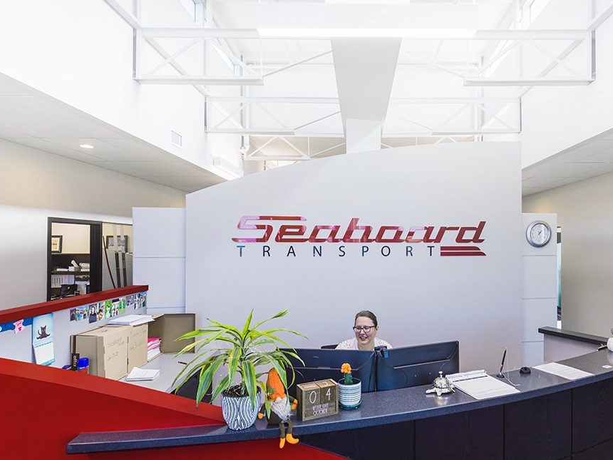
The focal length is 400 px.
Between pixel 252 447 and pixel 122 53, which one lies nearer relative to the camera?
pixel 252 447

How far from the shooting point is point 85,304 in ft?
11.4

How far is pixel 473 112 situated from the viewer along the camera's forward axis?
27.2 feet

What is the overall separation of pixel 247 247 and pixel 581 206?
19.4 ft

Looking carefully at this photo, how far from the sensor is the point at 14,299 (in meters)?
4.80

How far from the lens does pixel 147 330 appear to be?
387cm

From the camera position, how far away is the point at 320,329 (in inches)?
166

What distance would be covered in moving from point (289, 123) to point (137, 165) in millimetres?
3240

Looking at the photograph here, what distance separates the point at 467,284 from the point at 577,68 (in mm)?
3082

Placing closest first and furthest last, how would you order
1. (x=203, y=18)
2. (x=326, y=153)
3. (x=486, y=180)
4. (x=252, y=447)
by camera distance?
1. (x=252, y=447)
2. (x=486, y=180)
3. (x=203, y=18)
4. (x=326, y=153)

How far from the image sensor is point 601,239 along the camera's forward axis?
5.83m

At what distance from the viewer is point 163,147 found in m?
5.40

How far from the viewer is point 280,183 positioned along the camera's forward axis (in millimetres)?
4209

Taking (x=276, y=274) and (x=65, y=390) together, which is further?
(x=276, y=274)

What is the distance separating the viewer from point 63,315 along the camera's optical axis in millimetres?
3282

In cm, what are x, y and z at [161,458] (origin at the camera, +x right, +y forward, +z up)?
(-63, 187, -102)

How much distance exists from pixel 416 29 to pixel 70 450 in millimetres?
2585

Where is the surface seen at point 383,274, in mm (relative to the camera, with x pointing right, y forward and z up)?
(830, 4141, -474)

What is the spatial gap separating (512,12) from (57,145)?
22.5ft

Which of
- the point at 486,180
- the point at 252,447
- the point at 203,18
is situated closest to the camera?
the point at 252,447

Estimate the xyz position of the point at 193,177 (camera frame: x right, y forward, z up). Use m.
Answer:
(-2.03, 7.60, 0.97)

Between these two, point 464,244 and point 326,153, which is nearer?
point 464,244

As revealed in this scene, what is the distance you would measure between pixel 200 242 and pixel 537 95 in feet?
17.1
